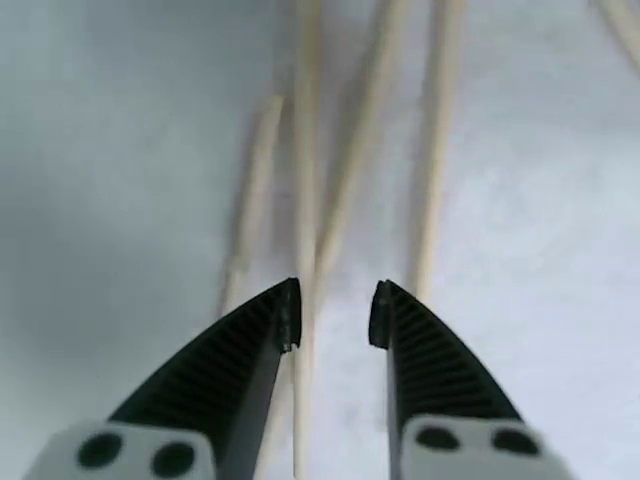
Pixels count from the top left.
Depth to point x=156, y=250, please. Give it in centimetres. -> about 13.9 centimetres
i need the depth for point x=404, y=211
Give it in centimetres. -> about 13.4 centimetres
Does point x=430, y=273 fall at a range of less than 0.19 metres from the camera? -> yes
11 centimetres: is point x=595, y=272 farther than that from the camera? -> yes
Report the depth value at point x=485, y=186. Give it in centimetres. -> about 13.1 centimetres
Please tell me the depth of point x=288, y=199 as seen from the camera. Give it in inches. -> about 5.2 inches
